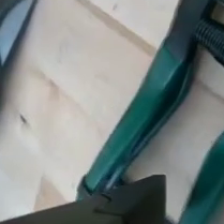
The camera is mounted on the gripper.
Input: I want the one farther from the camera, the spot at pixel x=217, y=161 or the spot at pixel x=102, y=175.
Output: The spot at pixel x=102, y=175
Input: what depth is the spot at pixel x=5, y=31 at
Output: 18.0cm
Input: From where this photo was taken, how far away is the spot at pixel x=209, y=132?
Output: 11.2cm
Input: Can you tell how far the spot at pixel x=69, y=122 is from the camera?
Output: 16.8cm
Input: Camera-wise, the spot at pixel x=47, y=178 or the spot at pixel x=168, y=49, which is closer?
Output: The spot at pixel x=168, y=49
